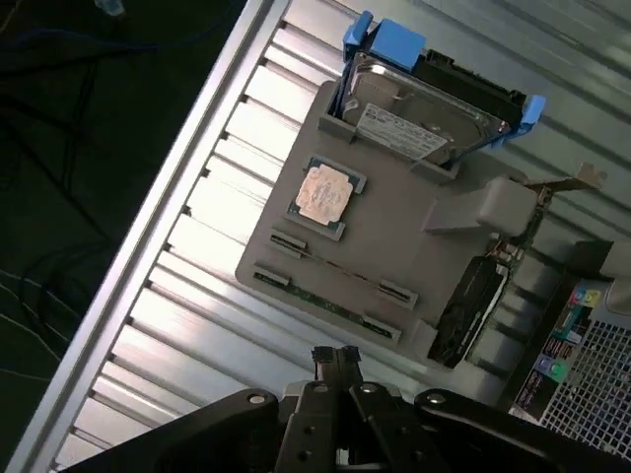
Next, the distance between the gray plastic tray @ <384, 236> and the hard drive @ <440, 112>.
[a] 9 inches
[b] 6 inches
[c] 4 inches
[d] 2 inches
b
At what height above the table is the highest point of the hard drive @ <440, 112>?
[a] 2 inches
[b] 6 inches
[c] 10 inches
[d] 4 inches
b
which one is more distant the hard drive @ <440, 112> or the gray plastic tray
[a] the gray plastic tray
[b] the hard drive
a
